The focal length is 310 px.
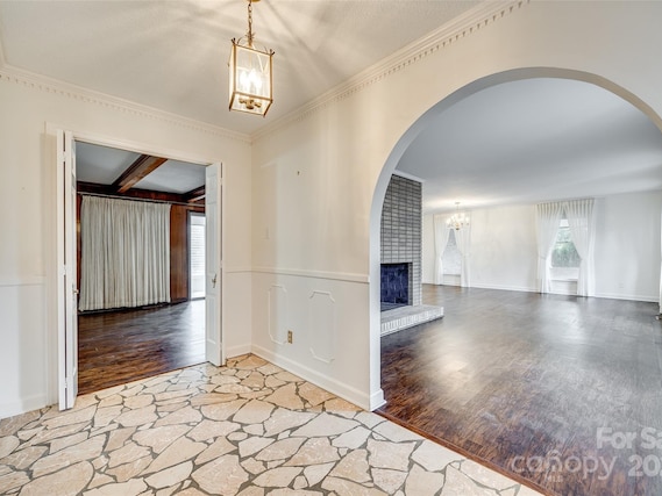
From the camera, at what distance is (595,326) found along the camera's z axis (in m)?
4.81

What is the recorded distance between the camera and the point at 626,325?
4.86 meters

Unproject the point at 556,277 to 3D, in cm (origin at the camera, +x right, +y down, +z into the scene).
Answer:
(634, 81, 843)

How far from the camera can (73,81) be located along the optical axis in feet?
8.82

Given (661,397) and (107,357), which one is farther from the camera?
(107,357)

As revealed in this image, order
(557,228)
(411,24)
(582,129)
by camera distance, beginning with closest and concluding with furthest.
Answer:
1. (411,24)
2. (582,129)
3. (557,228)

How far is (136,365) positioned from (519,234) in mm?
9710

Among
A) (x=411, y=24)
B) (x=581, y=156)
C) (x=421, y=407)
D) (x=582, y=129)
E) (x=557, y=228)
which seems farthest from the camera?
(x=557, y=228)

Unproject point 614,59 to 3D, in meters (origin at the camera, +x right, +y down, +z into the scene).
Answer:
(1.33, -0.88, 1.40)

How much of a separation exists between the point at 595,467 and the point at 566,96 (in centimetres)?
291

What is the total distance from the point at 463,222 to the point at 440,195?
148cm

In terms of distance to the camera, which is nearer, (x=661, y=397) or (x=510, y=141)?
(x=661, y=397)

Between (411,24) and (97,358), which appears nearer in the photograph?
(411,24)

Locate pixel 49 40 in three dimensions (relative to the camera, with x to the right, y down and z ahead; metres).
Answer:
(-1.88, -1.40, 2.17)

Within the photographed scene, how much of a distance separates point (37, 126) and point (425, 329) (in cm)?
503

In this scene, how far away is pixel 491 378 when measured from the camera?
9.81 ft

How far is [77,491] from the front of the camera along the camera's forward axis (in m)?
1.69

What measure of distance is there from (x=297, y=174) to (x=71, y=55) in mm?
1862

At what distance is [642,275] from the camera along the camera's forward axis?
7095mm

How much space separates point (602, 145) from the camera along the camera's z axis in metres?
3.96

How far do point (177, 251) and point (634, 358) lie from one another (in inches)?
332

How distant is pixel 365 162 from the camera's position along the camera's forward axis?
2.50 m

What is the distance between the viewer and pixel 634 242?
284 inches
